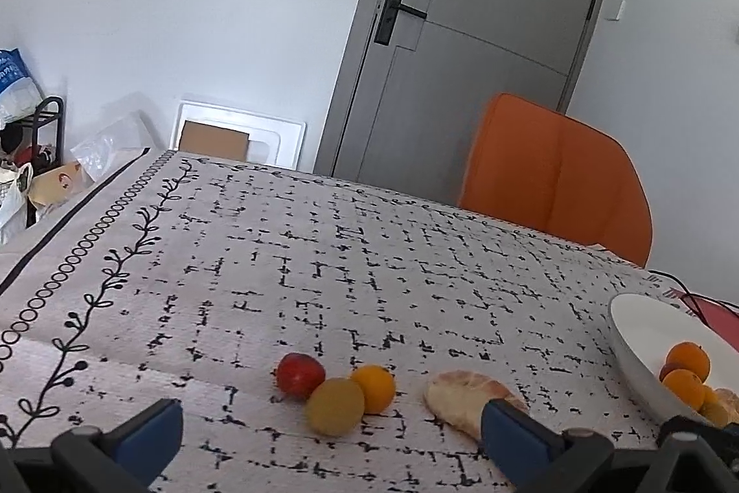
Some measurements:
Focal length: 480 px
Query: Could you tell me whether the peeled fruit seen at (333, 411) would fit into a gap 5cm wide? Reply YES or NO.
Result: YES.
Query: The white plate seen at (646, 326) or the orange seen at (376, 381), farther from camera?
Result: As for the white plate seen at (646, 326) and the orange seen at (376, 381), the farther away is the white plate.
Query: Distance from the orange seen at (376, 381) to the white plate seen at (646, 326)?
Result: The real-world distance between the white plate seen at (646, 326) and the orange seen at (376, 381) is approximately 30.5cm.
